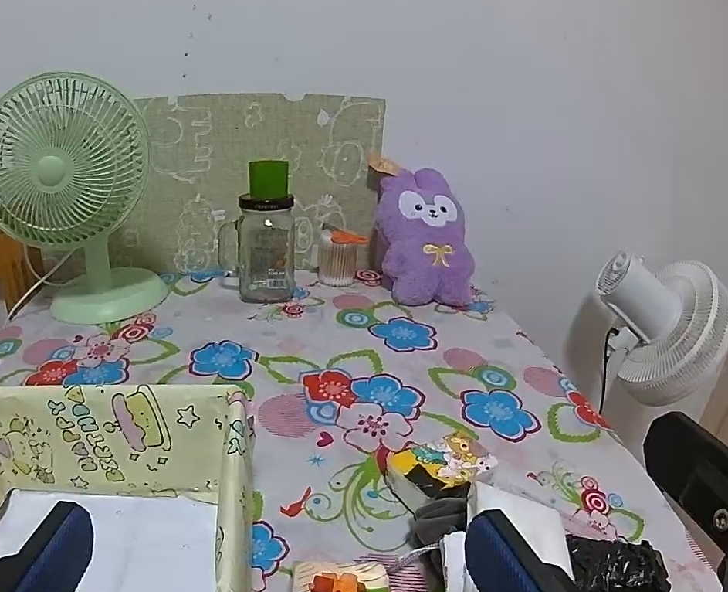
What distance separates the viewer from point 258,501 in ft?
1.009

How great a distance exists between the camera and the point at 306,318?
0.599 metres

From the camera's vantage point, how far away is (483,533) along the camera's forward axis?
0.101m

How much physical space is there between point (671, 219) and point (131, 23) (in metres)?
1.094

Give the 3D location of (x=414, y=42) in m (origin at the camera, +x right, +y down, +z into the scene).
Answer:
(0.095, -0.405, 0.680)

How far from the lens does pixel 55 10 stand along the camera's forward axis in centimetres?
52.5

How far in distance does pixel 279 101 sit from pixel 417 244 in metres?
0.297

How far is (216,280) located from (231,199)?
0.131m

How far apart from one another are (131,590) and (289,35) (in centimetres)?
71.3

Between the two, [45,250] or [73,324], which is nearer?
[73,324]

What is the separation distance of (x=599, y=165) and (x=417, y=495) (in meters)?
0.775

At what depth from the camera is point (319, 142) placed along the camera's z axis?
713 mm

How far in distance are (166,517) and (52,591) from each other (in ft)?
0.742

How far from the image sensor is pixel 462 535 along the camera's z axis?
240 mm

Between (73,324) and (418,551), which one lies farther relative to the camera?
(73,324)

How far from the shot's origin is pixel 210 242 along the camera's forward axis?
2.392 feet

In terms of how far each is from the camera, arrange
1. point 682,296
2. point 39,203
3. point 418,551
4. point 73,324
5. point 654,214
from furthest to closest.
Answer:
point 654,214 > point 682,296 > point 73,324 > point 39,203 > point 418,551

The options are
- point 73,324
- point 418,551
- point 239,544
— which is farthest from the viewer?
point 73,324

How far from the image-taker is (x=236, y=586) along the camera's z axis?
14.7cm

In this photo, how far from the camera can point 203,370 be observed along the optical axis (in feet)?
1.515

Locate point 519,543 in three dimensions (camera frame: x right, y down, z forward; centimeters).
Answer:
(3.7, 5.2, 9.1)

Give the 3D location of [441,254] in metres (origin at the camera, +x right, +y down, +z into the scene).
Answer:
(0.109, -0.059, 0.666)

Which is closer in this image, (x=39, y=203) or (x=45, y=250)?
(x=39, y=203)
